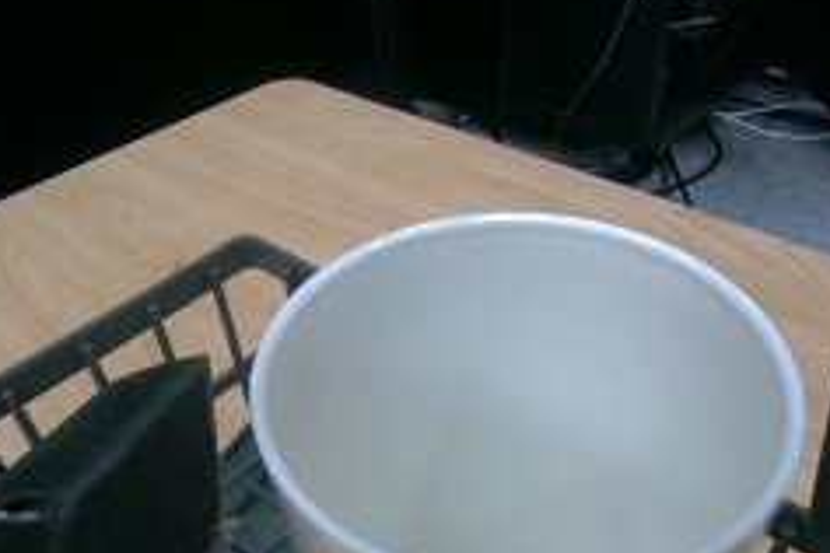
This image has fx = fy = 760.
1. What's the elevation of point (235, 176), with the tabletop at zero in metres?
It's 0.000 m up.
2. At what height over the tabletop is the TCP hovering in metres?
I'd estimate 0.138 m.
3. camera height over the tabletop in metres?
It's 0.219 m up.
